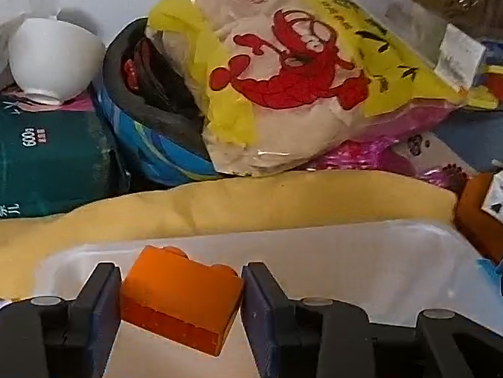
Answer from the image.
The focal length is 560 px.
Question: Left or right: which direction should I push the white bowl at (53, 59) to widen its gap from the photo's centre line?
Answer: Left.

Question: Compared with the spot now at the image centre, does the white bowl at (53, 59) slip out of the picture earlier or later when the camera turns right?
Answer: Earlier.

